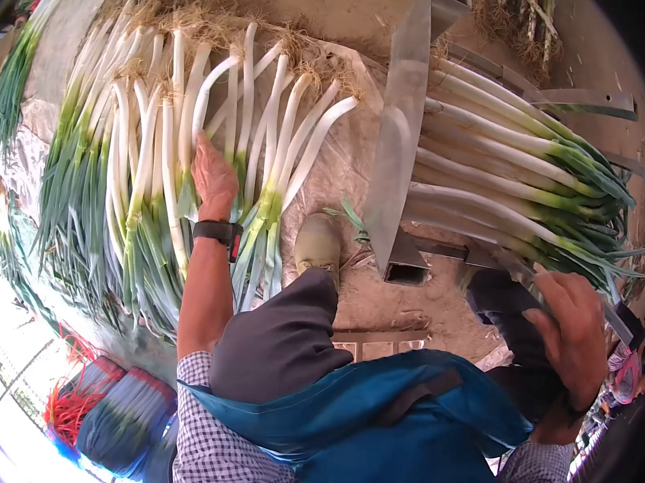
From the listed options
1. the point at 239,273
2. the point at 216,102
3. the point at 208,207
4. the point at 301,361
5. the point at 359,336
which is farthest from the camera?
the point at 359,336

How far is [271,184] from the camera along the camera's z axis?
0.475m

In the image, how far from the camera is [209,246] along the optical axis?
0.333 meters

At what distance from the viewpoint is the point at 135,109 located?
14.40 inches

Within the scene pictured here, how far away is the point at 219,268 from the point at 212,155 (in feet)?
0.635

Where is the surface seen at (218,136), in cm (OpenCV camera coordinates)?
(-22.8, -23.5, 48.3)

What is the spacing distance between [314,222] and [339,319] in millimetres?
311

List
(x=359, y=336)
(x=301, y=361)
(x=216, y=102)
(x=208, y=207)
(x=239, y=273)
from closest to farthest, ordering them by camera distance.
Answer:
(x=301, y=361)
(x=208, y=207)
(x=216, y=102)
(x=239, y=273)
(x=359, y=336)

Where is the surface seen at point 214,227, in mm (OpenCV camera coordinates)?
(-157, -20, 336)

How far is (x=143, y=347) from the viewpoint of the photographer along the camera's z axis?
776 millimetres

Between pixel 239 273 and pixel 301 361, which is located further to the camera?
pixel 239 273

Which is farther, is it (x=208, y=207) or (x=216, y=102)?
(x=216, y=102)

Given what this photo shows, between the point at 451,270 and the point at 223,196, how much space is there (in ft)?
1.921

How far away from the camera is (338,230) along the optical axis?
0.562m

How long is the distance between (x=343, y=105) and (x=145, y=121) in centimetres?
39.3

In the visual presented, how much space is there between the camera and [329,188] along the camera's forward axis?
53.8cm

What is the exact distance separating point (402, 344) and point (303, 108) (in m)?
0.721

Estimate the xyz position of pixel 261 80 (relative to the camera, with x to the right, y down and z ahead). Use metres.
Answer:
(-0.123, -0.348, 0.442)

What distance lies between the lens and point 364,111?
1.572 ft

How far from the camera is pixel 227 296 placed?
322 mm

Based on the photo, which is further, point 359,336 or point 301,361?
point 359,336

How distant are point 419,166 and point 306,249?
0.337 meters

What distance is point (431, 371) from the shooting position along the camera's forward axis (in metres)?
0.281
